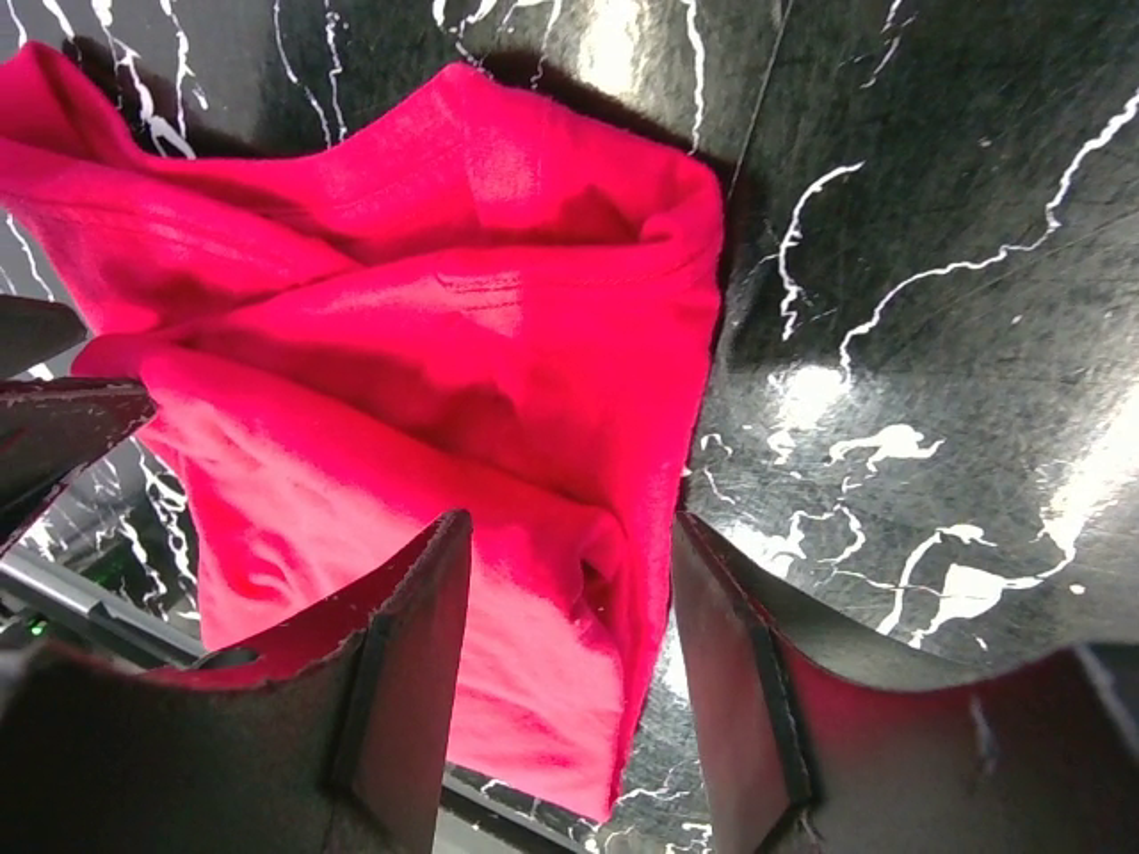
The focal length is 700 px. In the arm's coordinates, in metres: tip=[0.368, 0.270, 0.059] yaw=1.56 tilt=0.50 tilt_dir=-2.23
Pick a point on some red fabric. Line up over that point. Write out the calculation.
Red fabric: pixel (433, 315)
Spot straight below the gripper: (617, 453)
Gap right in the image: about -0.047 m
Gap up in the image: about 0.029 m
Image right, in the arm's axes = (cos(yaw), sin(yaw)) = (cos(1.56), sin(1.56)) = (0.011, 1.000)
Image up, in the arm's axes = (-sin(yaw), cos(yaw)) = (-1.000, 0.011)
Move = gap right * image right + gap up * image up = -0.047 * (0.011, 1.000) + 0.029 * (-1.000, 0.011) = (-0.030, -0.047) m
Target = tip + move = (0.368, 0.270) + (-0.030, -0.047) = (0.338, 0.223) m
Length of the move = sqrt((-0.030)^2 + (-0.047)^2) = 0.056 m
Lined up already (within 0.02 m)? 0.056 >= 0.02, so no
